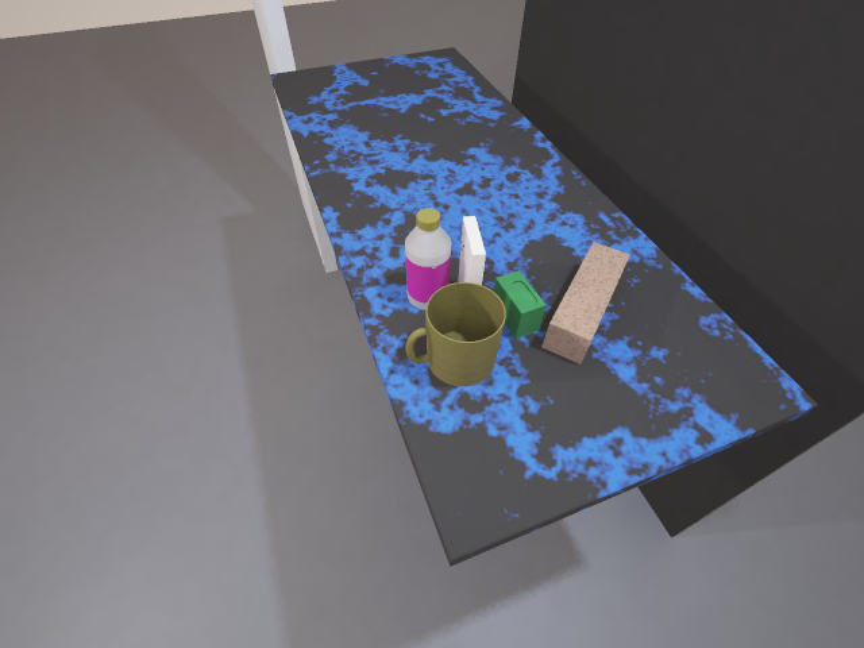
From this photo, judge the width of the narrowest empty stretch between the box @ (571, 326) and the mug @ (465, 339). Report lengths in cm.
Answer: approximately 7 cm
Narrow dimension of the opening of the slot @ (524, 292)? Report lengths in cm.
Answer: approximately 2 cm
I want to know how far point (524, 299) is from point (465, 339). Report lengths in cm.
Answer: approximately 10 cm
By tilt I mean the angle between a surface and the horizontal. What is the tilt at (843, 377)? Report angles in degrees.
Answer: approximately 90 degrees
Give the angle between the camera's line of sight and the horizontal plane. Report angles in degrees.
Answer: approximately 51 degrees
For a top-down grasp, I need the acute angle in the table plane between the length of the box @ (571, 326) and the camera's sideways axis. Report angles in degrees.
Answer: approximately 60 degrees
